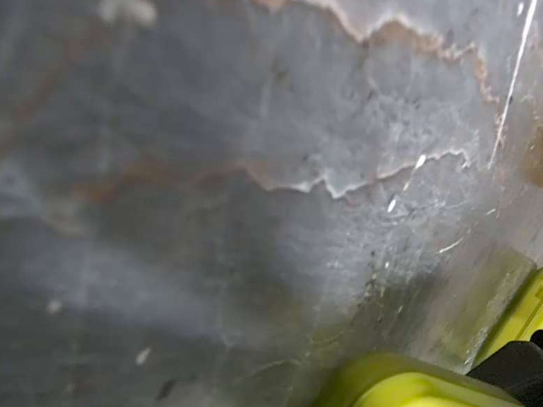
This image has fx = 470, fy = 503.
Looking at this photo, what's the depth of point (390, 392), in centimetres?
The depth is 9.0 cm.
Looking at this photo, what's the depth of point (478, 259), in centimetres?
The depth is 14.4 cm.
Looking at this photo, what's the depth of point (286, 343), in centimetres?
The depth is 7.9 cm.
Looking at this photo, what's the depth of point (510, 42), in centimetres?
The depth is 9.3 cm.
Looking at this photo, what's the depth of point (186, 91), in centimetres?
The depth is 4.7 cm.
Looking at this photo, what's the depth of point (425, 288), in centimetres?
The depth is 11.9 cm.
